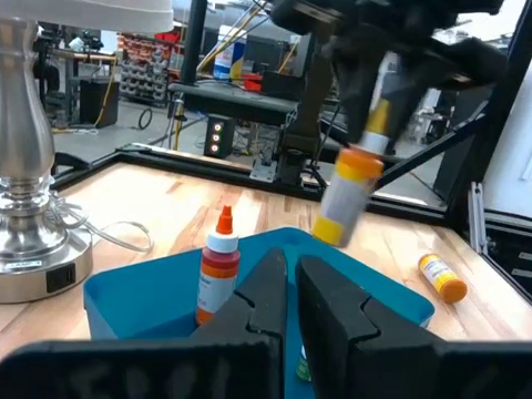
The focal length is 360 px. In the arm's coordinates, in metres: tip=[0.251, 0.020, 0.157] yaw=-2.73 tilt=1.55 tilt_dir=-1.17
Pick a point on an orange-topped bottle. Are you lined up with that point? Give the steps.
Orange-topped bottle: at (221, 254)
Going straight down, the gripper lands: below the picture
Error right in the picture ≈ -0.028 m
Error up in the picture ≈ 0.190 m
Picture right, in the arm's axes = (cos(yaw), sin(yaw)) = (cos(-2.73), sin(-2.73)) = (-0.916, -0.400)
Picture up, in the arm's axes = (-sin(yaw), cos(yaw)) = (0.400, -0.916)
Move = error right × picture right + error up × picture up = -0.028 × (-0.916, -0.400) + 0.190 × (0.400, -0.916) = (0.102, -0.163) m
Goal = tip + move = (0.251, 0.020) + (0.102, -0.163) = (0.353, -0.143) m
Length of the move = √(0.102² + (-0.163)²) = 0.192 m
Lined up (within 0.02 m)? 0.192 ≥ 0.02, so no
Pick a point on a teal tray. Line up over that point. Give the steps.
Teal tray: at (140, 295)
Going straight down, the gripper lands: below the picture
Error right in the picture ≈ -0.095 m
Error up in the picture ≈ 0.179 m
Picture right, in the arm's axes = (cos(yaw), sin(yaw)) = (cos(-2.73), sin(-2.73)) = (-0.916, -0.400)
Picture up, in the arm's axes = (-sin(yaw), cos(yaw)) = (0.400, -0.916)
Move = error right × picture right + error up × picture up = -0.095 × (-0.916, -0.400) + 0.179 × (0.400, -0.916) = (0.159, -0.126) m
Goal = tip + move = (0.251, 0.020) + (0.159, -0.126) = (0.410, -0.106) m
Length of the move = √(0.159² + (-0.126)²) = 0.203 m
Lined up before the move (within 0.02 m)? 0.203 ≥ 0.02, so no
